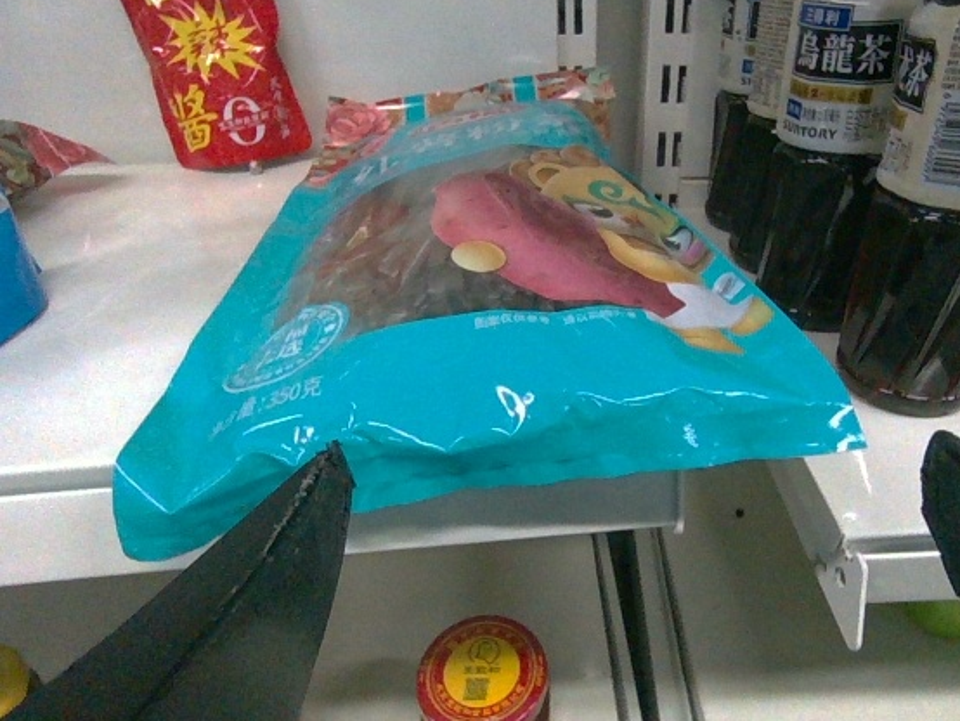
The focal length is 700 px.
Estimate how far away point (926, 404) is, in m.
0.310
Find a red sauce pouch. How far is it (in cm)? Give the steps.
Pixel: (205, 35)
Endpoints: (143, 51), (275, 2)
Span in the image = √((275 - 143)² + (51 - 2)²) = 141 px
True span ≈ 9.0 cm
Depth = focal length · true span / span in the image = 700 · 9.0 / 141 = 44.7 cm
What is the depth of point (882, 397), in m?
0.315
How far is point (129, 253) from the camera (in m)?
0.373
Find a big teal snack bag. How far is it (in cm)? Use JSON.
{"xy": [505, 359], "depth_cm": 20.3}
